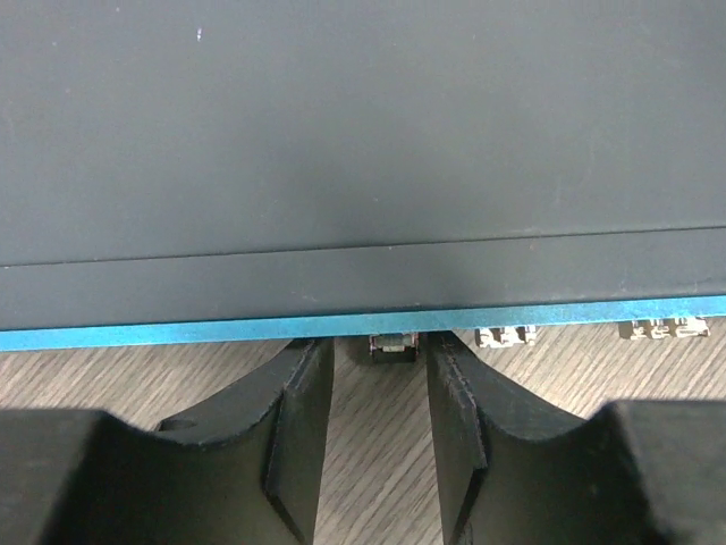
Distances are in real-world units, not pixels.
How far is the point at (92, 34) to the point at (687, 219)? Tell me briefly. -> Around 15.2 cm, point to point.
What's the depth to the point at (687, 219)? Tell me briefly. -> 11.0 cm or so.
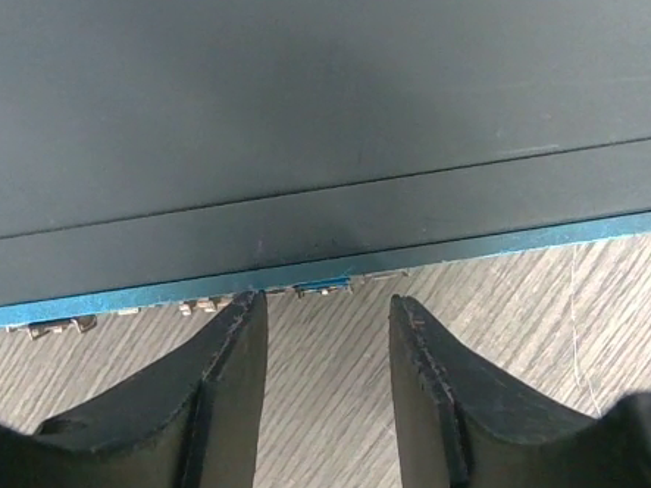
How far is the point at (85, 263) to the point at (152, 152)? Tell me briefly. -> Around 3.0 cm, point to point.
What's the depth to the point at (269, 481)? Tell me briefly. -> 19.3 cm or so.
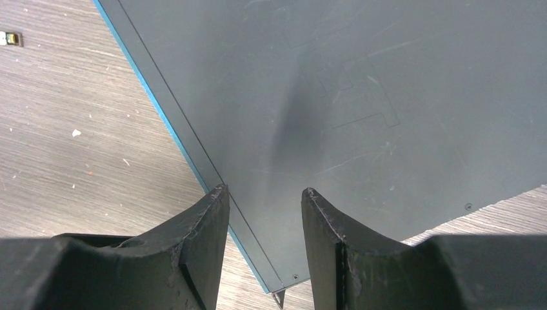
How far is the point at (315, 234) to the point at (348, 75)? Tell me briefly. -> Around 14.9 cm, point to point.
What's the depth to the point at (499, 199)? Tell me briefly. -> 21.2 cm or so.
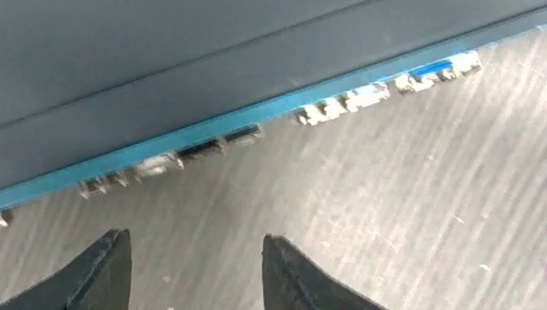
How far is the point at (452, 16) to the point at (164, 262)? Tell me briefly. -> Around 11.7 cm, point to point.
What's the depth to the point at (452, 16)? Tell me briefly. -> 14.6 cm or so.
